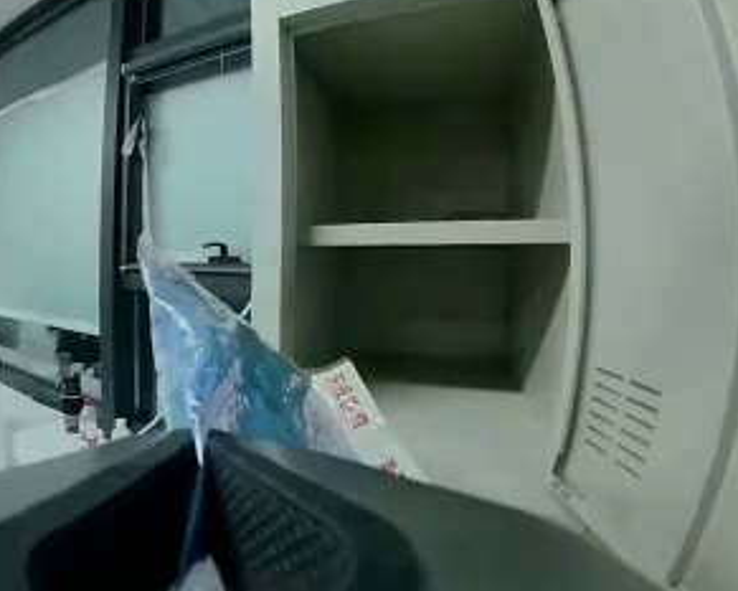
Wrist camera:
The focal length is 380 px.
1. Tell me how far into the scene point (44, 143) sits, measured from the camera. Round it.
130 cm
2. Let me know the depth of point (239, 115). Round it.
114 cm
3. Would you say point (290, 242) sits under 70 cm away from the camera? (yes/no)
yes
4. Tell me the distance from the viewpoint to point (374, 194). Round it.
73 cm
5. distance camera point (500, 280)
Round it.
72 cm
6. How far from point (92, 328) is point (44, 143)? Round it.
99 cm
7. Point (92, 328) is how far from the camera? Round it.
133 cm
